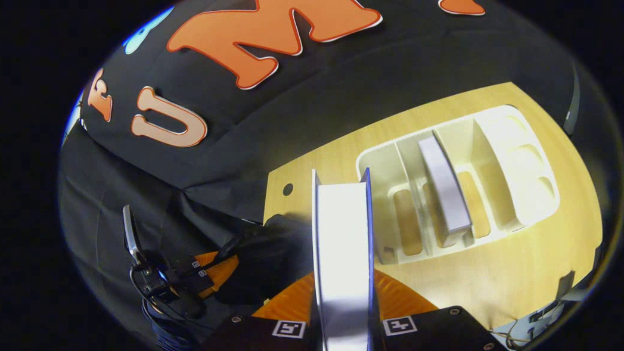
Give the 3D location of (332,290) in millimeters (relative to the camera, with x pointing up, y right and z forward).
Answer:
(-82, 11, 100)

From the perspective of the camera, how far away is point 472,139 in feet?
0.91

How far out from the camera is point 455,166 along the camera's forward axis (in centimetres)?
36.4

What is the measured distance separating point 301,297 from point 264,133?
1.872 ft

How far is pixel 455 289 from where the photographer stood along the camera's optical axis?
250 mm

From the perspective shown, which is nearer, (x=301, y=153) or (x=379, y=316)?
(x=379, y=316)

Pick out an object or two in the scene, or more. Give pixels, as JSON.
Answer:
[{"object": "bookshelf", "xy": [514, 167]}, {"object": "dark bag", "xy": [264, 251]}]

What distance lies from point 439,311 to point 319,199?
10.4 centimetres

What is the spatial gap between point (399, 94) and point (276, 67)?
0.34 m

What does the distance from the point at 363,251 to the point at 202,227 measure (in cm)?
100.3

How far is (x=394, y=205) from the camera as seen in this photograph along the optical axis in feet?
1.42

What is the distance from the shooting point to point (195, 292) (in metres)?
0.20

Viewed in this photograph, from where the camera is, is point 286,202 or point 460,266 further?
point 286,202

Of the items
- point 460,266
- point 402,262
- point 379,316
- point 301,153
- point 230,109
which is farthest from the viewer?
point 301,153

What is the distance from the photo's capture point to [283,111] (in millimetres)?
507

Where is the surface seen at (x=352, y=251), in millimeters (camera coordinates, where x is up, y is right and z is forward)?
(-53, 24, 108)

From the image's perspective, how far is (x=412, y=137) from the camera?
0.984ft

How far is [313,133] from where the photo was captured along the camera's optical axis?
2.071 feet
